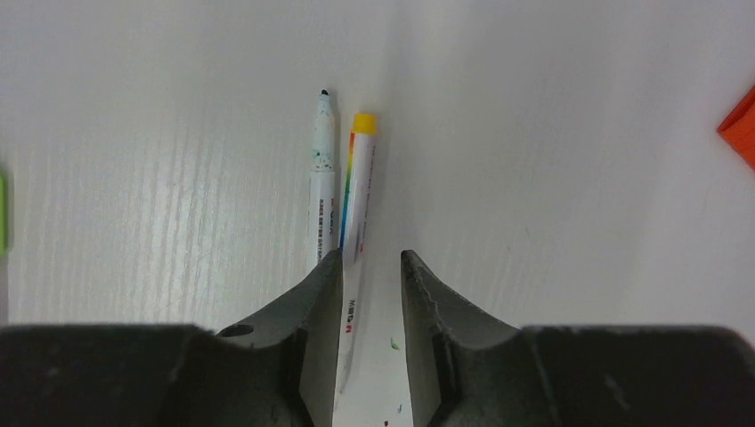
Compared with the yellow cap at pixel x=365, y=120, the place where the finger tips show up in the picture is lower.
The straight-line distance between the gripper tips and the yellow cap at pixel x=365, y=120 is 5.4 cm.
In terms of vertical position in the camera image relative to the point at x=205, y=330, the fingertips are further up.
